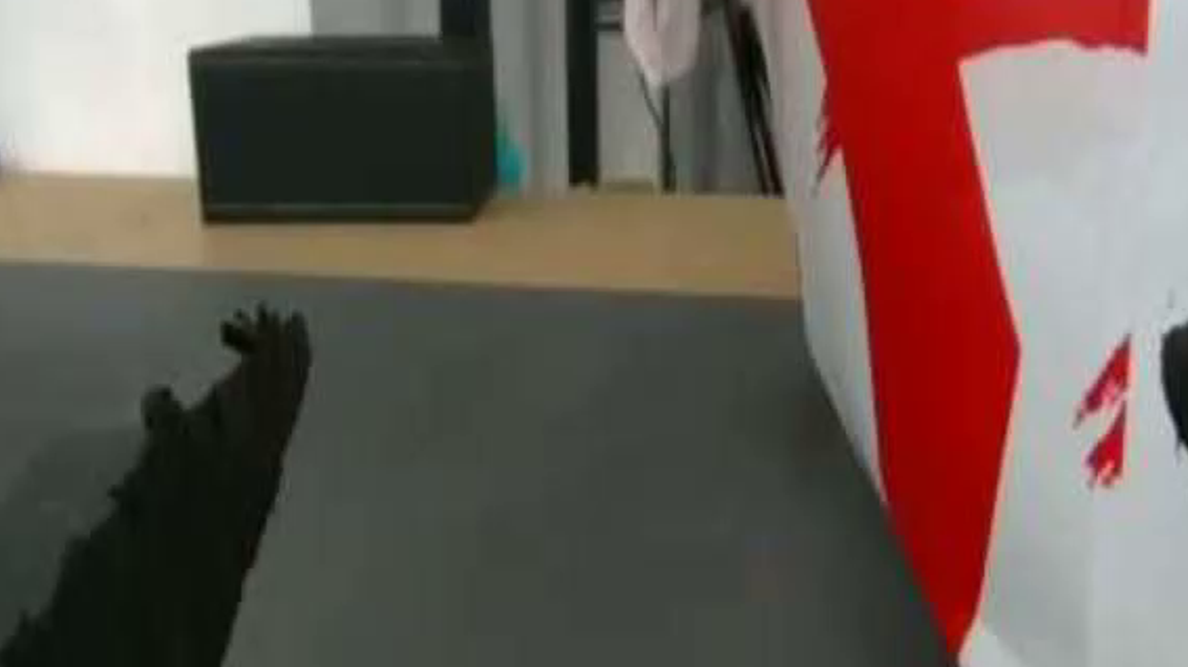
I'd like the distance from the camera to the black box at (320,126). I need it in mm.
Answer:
731
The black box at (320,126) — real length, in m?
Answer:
0.212
